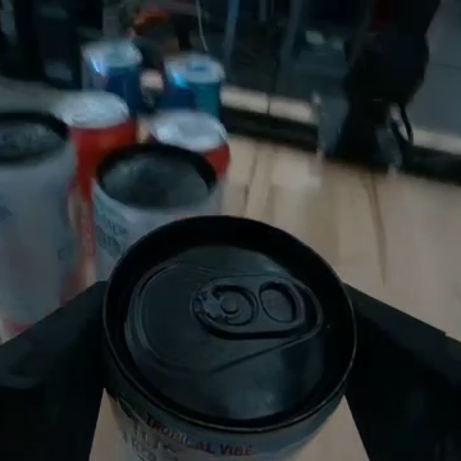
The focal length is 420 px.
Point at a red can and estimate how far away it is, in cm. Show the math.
Position in the image: (186, 128)
Opposite edges: (156, 115), (229, 154)
Span in pixels = √((229 − 156)² + (154 − 115)²) = 83 px
Real span ≈ 6.0 cm
Distance from the camera = focal length × real span / span in pixels = 420 × 6.0 / 83 = 30.4 cm
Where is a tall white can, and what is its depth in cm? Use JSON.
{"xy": [13, 158], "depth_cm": 18.4}
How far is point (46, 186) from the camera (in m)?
0.189
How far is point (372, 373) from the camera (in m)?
0.084
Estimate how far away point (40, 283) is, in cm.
22.1
